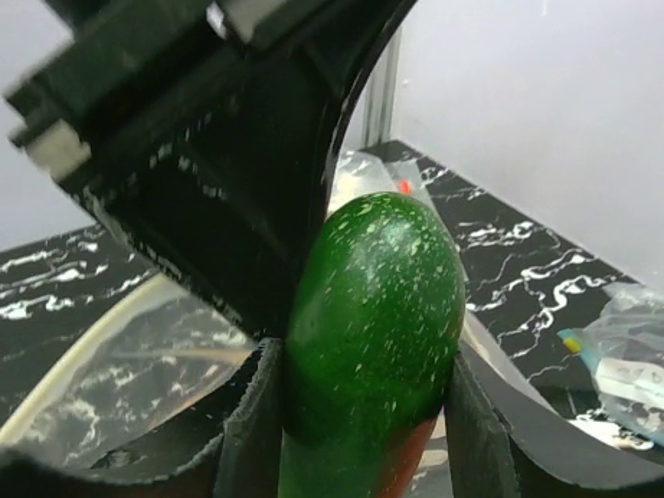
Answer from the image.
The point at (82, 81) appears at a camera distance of 11 centimetres.
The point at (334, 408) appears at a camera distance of 12 centimetres.
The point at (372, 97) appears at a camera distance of 85 centimetres.
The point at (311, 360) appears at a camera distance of 12 centimetres.
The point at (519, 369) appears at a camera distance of 50 centimetres.
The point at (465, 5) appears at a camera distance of 70 centimetres.
